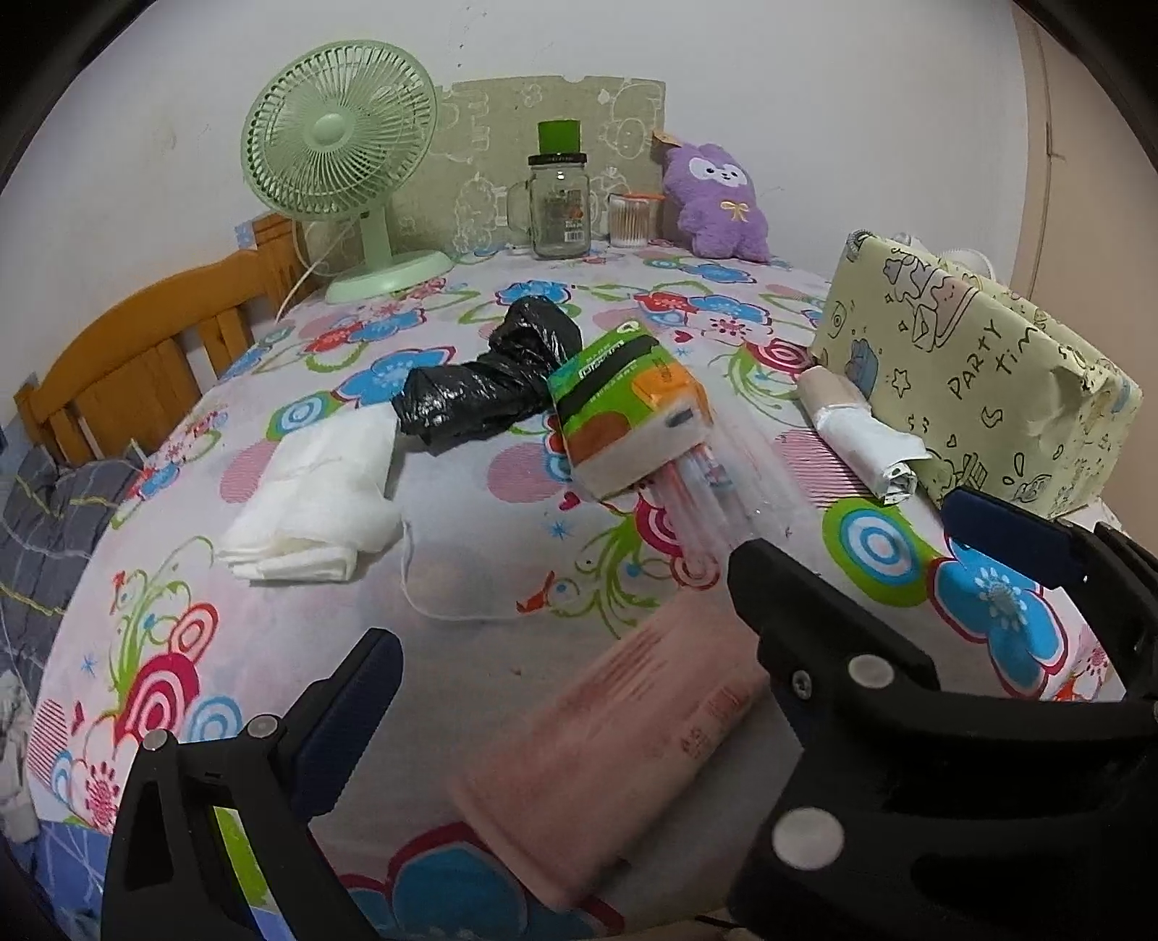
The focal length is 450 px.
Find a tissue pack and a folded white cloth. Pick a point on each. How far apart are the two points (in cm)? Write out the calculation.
Tissue pack: pixel (630, 413), depth ≈ 15.2 cm
Folded white cloth: pixel (319, 500), depth ≈ 13.7 cm
Offset in the image plane ≈ 11.3 cm
Depth offset = 15.2 - 13.7 = 1.5 cm
Straight-line distance = √(offset in the image plane² + depth offset²) = √(11.3² + 1.5²) = 11.4 cm
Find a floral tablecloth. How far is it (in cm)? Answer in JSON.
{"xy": [464, 551], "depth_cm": 15.3}
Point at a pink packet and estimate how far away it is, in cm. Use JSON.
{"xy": [616, 746], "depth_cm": 9.6}
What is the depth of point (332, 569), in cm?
13.5
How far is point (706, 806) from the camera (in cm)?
8.8
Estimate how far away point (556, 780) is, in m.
0.09
